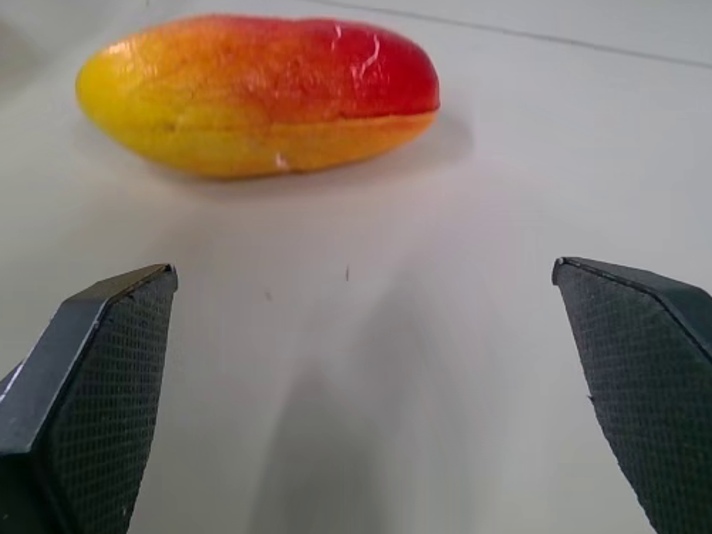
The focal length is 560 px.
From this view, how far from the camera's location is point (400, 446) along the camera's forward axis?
0.13 m

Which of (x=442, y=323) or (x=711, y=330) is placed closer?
(x=711, y=330)

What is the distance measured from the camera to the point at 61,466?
58 mm

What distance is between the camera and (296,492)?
0.391 feet

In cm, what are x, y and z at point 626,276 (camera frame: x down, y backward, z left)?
(0.1, -8.7, -4.0)

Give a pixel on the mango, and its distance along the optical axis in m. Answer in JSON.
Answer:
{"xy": [257, 94], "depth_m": 0.164}

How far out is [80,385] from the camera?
6.2 cm

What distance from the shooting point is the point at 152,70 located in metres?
0.16

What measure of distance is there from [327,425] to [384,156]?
10.3cm

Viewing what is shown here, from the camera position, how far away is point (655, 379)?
7.7 cm

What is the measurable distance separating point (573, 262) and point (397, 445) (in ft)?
0.19

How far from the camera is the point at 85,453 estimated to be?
63 mm

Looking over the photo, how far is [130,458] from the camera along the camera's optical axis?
74mm

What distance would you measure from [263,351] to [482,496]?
0.06 metres

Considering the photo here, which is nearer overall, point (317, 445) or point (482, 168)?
point (317, 445)

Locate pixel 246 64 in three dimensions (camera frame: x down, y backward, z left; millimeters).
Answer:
(-60, -163, 32)

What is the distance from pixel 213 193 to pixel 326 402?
0.08 metres

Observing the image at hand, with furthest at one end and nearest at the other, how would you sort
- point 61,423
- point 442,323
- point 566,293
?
point 442,323 → point 566,293 → point 61,423
